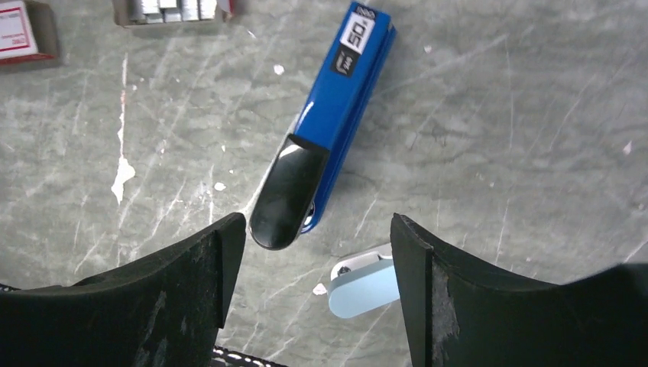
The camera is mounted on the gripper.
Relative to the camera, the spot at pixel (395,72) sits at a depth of 21.3 cm.
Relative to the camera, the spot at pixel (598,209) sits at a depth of 20.7 cm.
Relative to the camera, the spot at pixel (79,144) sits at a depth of 26.1 cm.
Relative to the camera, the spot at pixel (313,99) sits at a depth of 17.8 cm.
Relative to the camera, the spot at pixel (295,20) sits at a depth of 21.8 cm.
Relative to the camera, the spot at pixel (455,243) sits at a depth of 22.5 cm.
